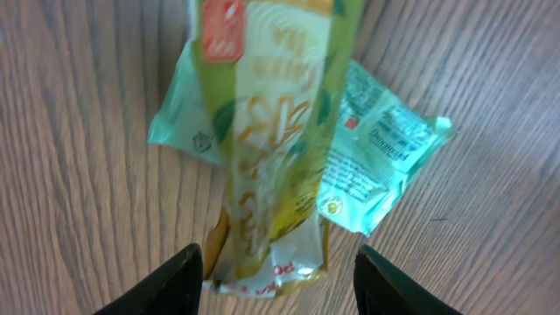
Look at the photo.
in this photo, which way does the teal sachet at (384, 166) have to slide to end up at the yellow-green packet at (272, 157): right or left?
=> left
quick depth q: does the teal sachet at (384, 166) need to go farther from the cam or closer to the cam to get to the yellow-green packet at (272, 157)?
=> closer
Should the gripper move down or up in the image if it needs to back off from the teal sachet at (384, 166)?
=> down
